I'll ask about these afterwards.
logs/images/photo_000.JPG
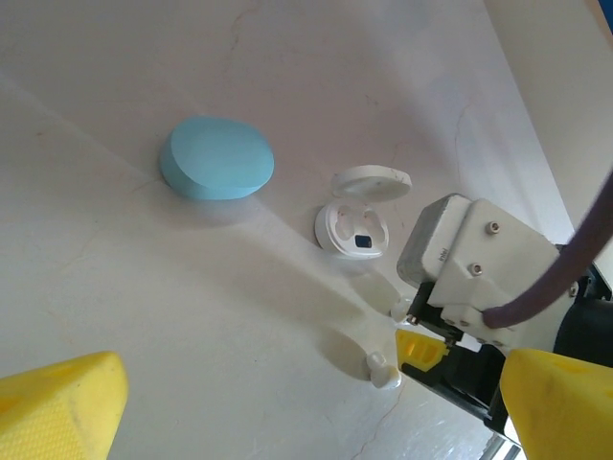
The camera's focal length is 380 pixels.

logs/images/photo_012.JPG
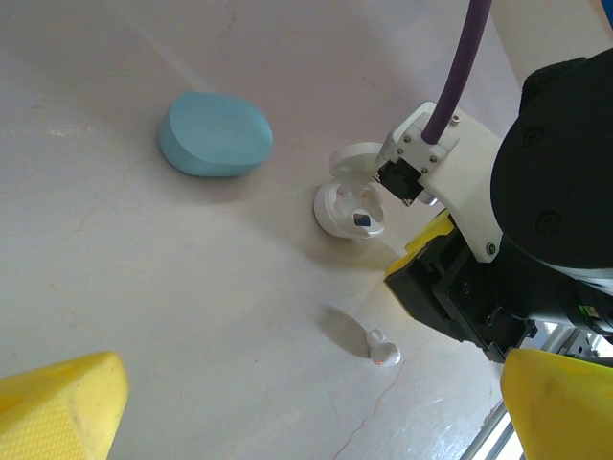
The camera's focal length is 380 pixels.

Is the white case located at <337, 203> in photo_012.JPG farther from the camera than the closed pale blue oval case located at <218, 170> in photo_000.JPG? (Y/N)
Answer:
Y.
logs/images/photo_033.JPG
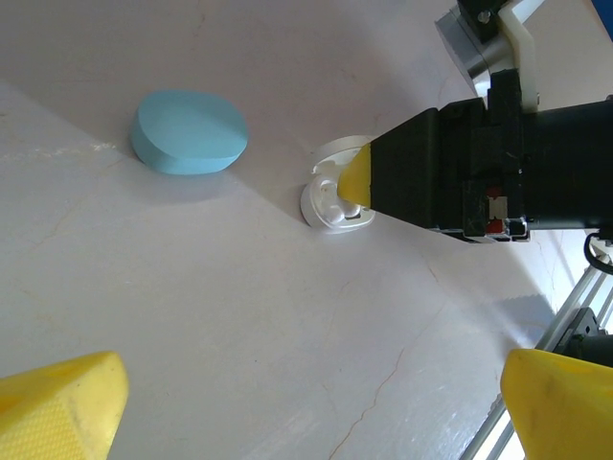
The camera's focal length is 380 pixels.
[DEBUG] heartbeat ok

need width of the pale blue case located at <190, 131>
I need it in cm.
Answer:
Roughly 6.0 centimeters.
